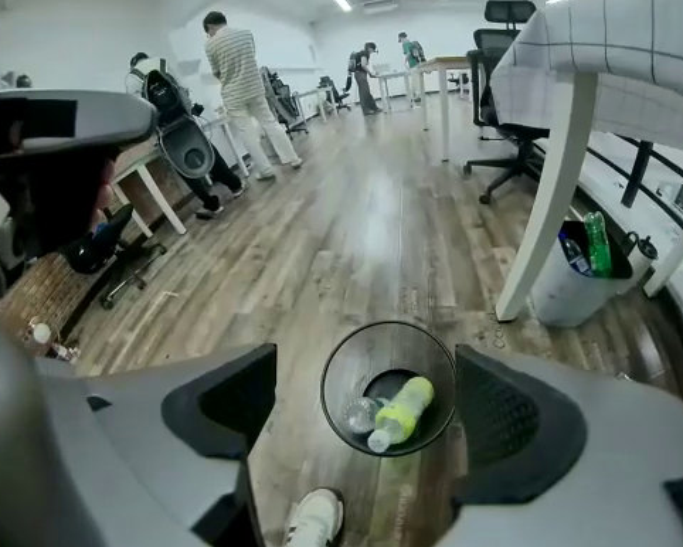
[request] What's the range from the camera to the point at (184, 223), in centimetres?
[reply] 193cm.
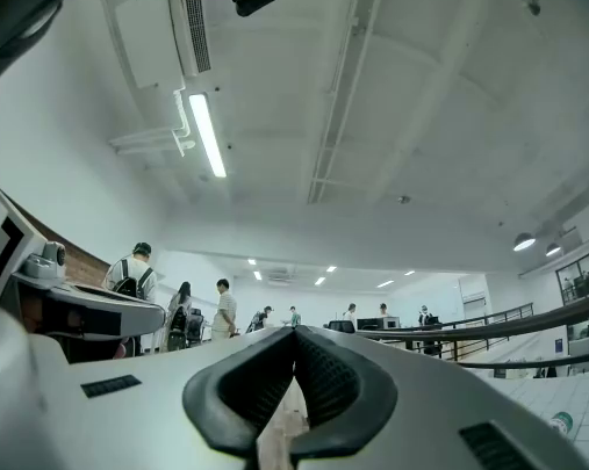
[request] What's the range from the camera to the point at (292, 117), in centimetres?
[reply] 219cm.
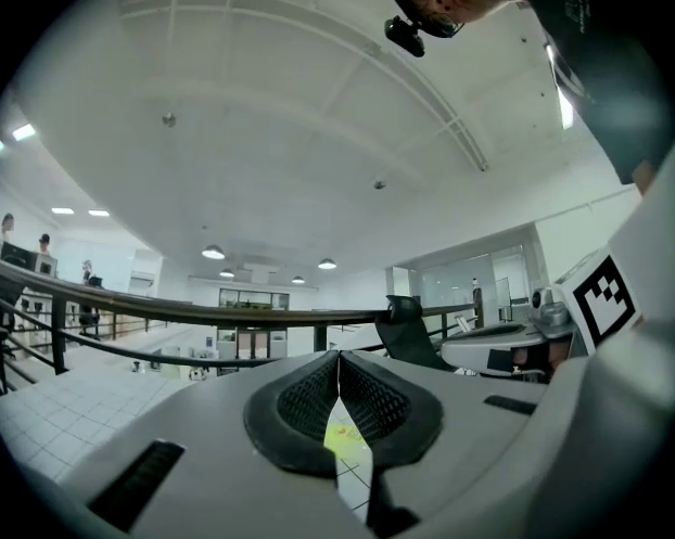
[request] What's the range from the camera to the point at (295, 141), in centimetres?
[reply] 234cm.
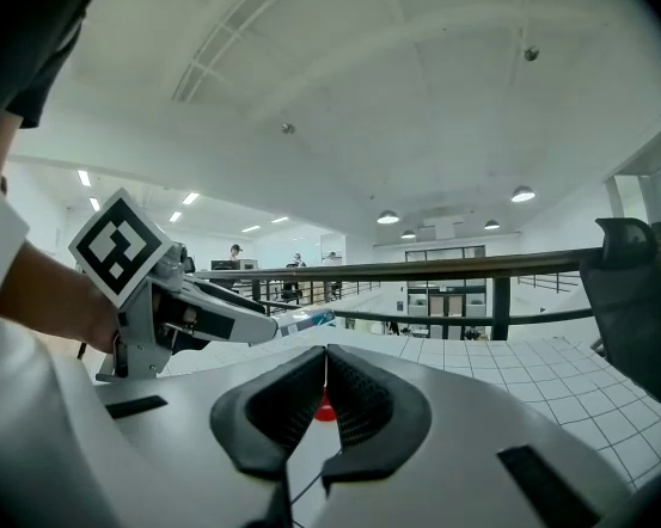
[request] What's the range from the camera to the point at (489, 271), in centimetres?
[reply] 53cm.
